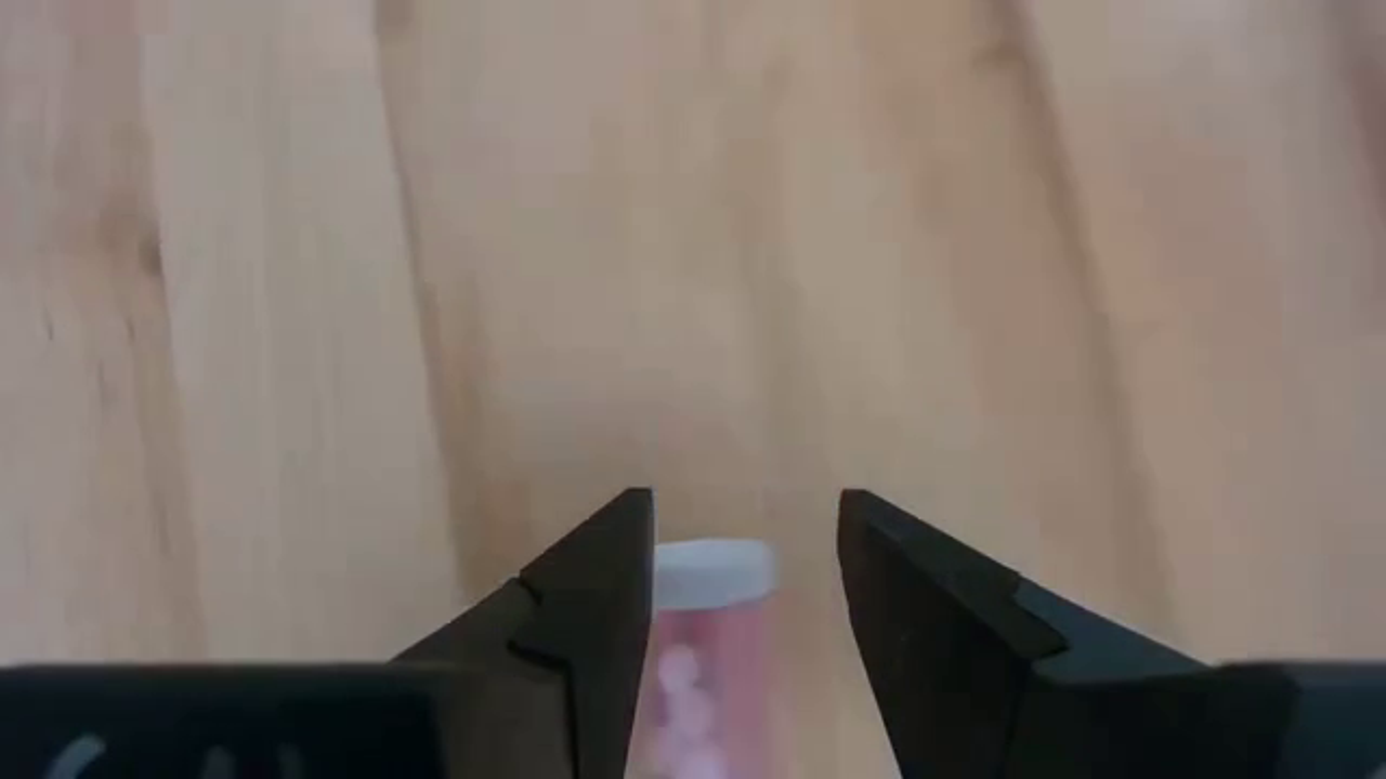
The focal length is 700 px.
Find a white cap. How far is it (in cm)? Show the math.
Location: (715, 572)
Endpoints: (714, 539), (714, 606)
Apparent size = 606 - 539 = 67 px
Physical size ≈ 1.2 cm
Distance = focal length * physical size / apparent size = 700 * 1.2 / 67 = 12.5 cm
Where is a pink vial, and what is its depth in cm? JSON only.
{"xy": [704, 691], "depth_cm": 13.2}
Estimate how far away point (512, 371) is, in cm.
13.6
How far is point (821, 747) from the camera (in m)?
0.133
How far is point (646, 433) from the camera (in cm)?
13.7
